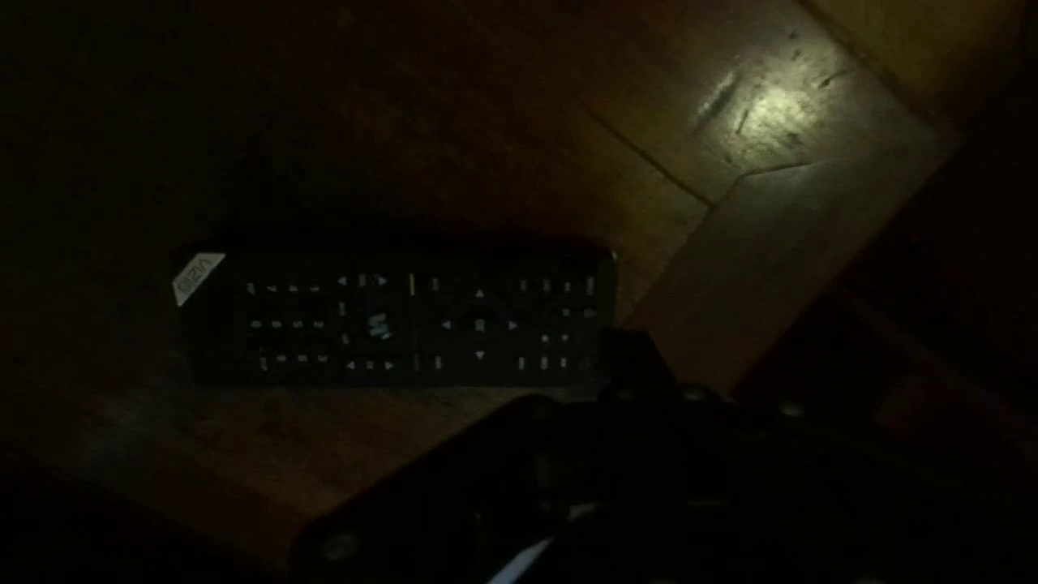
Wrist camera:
What length does the remote seen at [394, 319] have?
[A] 10in
[B] 15in
[C] 6in
[D] 4in
C

